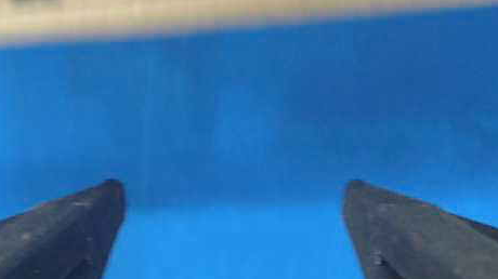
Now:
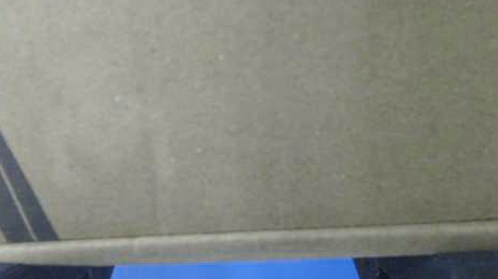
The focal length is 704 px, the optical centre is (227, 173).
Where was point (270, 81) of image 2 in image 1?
out of view
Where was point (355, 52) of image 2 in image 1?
out of view
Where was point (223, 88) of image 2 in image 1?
out of view
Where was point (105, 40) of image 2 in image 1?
out of view
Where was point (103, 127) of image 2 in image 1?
out of view
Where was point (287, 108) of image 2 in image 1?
out of view
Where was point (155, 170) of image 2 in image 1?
out of view
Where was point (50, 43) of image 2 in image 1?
out of view
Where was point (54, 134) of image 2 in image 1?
out of view
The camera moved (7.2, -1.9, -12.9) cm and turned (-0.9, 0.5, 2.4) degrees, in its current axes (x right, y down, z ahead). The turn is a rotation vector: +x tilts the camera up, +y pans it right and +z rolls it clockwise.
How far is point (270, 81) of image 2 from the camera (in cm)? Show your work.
Same point in image 1: out of view, so can't triangulate
Estimated depth ≈ 9.4 cm
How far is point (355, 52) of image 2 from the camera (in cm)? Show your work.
Same point in image 1: out of view, so can't triangulate
Estimated depth ≈ 9.2 cm
